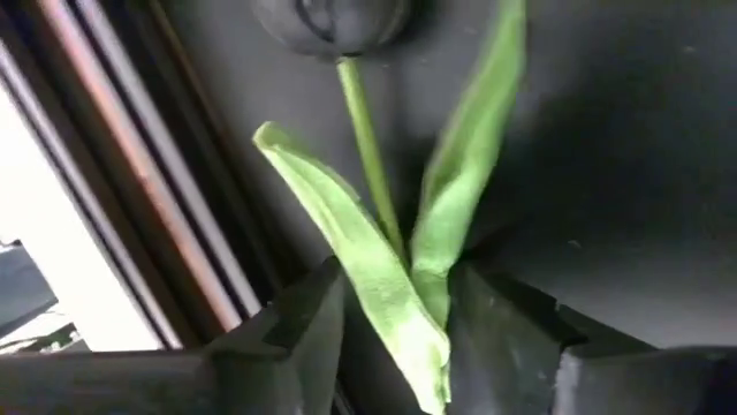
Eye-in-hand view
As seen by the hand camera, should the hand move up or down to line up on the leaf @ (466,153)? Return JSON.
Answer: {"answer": "up"}
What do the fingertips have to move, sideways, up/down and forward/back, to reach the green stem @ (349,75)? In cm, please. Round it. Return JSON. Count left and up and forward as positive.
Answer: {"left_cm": 2, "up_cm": 5, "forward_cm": 0}
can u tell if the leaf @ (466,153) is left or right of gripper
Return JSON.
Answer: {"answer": "right"}
